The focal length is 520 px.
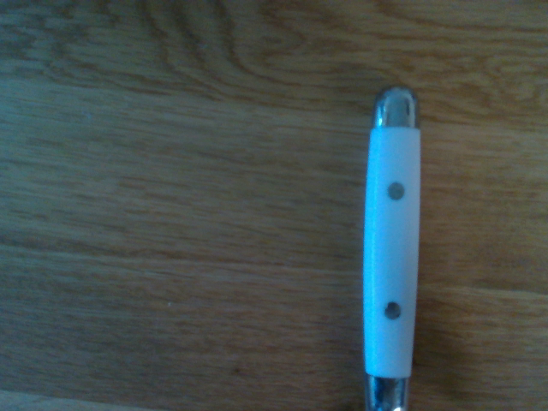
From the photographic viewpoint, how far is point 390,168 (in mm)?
157

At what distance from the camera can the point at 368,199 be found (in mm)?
160

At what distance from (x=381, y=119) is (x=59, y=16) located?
113 millimetres

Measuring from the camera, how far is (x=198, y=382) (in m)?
0.169

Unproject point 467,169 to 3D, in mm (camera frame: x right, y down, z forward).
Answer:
(62, -10, 168)

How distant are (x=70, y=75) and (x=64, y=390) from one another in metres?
0.104

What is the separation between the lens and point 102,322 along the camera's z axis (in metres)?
0.171

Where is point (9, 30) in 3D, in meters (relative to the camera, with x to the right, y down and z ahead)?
(-0.090, -0.058, 0.177)

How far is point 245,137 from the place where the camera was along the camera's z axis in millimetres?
172

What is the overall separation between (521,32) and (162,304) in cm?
14.6

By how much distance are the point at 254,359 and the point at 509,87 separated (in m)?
0.120

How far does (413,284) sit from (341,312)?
26 millimetres

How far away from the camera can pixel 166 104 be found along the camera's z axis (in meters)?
0.173

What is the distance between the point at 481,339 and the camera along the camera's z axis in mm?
166

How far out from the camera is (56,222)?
6.80 inches

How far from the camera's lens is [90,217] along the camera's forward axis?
172mm

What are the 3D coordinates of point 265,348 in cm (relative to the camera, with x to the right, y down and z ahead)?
(-0.3, 4.8, 16.9)

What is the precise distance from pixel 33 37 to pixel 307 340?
0.136 m
